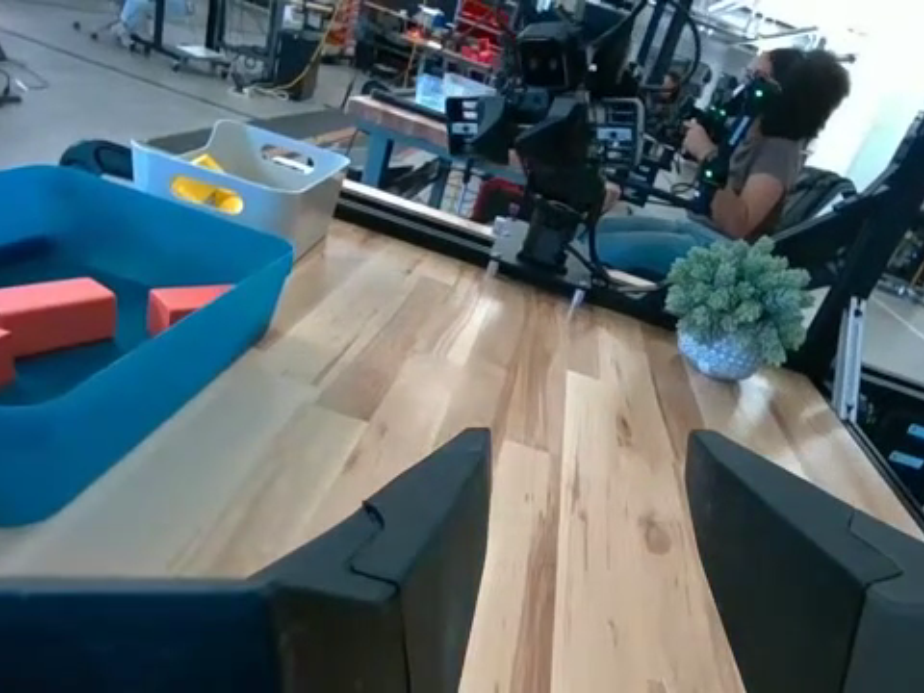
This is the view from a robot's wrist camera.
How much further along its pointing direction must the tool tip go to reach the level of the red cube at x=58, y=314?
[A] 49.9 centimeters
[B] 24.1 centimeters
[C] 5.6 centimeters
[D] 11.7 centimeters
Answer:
B
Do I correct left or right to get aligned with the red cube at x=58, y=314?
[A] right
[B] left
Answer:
B
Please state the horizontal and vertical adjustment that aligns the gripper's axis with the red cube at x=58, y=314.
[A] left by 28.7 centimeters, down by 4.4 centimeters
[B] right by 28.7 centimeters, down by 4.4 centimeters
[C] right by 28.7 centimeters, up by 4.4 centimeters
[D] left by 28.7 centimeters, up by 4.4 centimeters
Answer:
A
